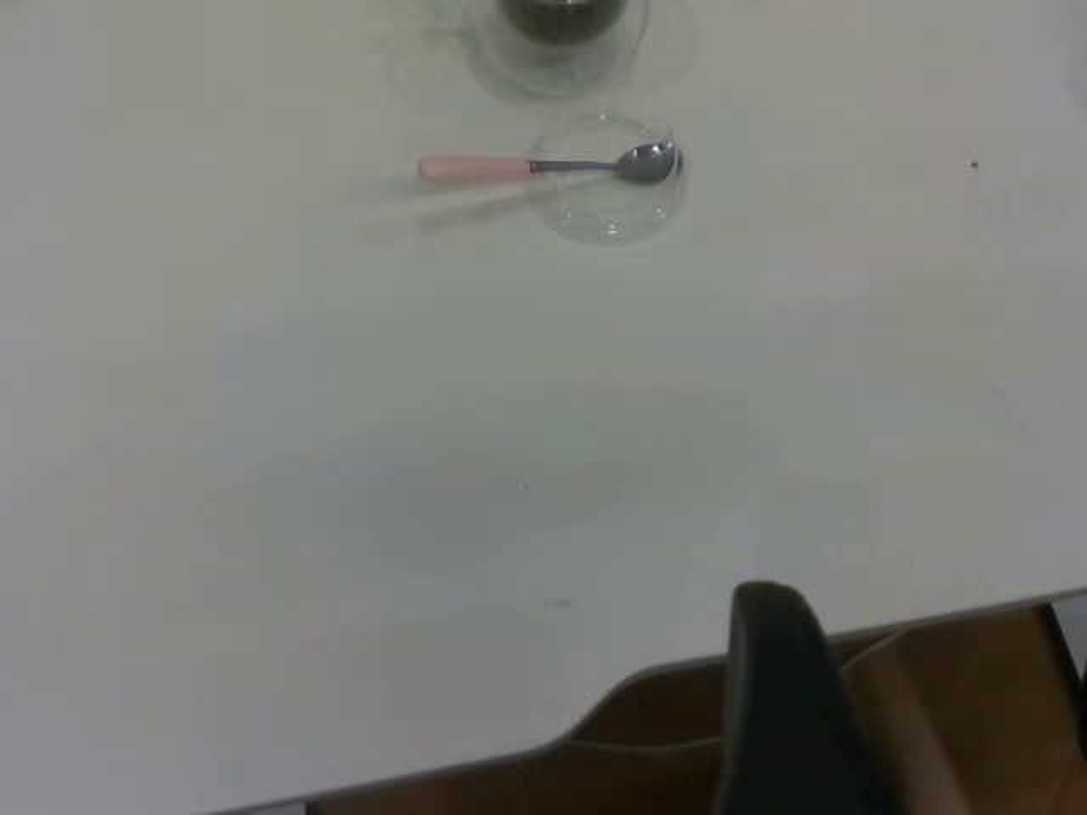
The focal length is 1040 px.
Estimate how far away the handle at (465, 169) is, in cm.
56.6
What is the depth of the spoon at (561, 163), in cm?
56.7
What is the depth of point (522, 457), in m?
0.502
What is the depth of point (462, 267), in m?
0.549
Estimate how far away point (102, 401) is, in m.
0.512
